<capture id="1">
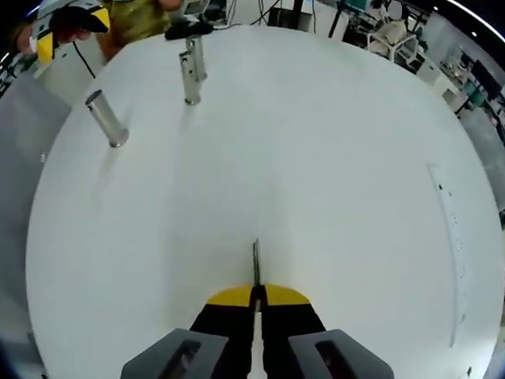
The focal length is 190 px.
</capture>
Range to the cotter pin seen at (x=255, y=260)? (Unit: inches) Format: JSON {"estimate_in": 5.1}
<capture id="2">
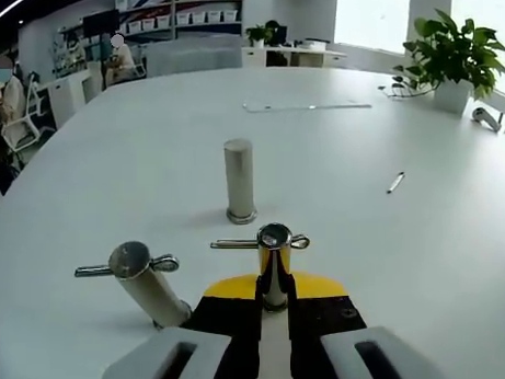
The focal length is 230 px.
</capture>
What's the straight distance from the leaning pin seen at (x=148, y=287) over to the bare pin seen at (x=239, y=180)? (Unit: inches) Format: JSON {"estimate_in": 4.0}
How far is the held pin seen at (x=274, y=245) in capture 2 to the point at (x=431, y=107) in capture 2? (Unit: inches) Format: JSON {"estimate_in": 30.2}
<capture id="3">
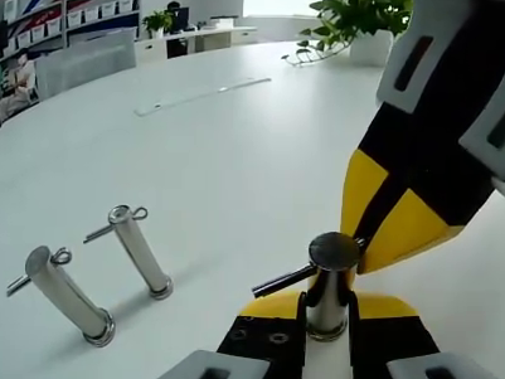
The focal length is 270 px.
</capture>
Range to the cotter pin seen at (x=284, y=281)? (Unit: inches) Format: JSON {"estimate_in": 3.6}
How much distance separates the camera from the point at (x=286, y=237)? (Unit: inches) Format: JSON {"estimate_in": 7.4}
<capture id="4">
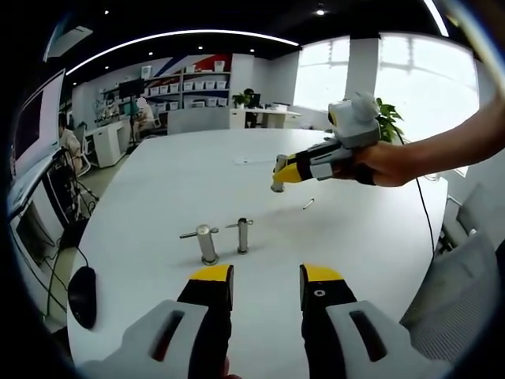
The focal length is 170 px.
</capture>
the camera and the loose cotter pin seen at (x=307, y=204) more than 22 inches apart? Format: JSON {"estimate": false}
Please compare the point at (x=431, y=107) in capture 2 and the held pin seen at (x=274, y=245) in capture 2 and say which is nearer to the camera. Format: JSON {"estimate": "held pin seen at (x=274, y=245) in capture 2"}
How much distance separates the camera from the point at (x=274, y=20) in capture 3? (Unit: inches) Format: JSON {"estimate_in": 124.2}
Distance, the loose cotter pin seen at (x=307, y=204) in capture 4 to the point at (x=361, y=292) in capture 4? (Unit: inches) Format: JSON {"estimate_in": 9.2}
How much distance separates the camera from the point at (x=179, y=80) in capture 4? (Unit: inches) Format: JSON {"estimate_in": 143.7}
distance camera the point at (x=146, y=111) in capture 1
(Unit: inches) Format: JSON {"estimate_in": 7.5}
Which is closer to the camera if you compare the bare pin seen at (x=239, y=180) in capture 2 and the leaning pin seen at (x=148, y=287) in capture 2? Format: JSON {"estimate": "leaning pin"}
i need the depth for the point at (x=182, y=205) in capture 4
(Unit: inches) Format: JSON {"estimate_in": 13.1}
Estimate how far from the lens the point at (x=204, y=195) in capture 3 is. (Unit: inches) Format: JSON {"estimate_in": 9.2}
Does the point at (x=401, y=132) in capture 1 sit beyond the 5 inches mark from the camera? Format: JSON {"estimate": true}
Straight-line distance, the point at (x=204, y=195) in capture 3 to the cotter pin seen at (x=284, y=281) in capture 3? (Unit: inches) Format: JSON {"estimate_in": 6.0}
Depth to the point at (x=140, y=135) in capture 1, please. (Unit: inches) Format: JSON {"estimate_in": 6.8}
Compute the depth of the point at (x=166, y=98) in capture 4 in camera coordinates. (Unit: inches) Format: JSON {"estimate_in": 146.8}
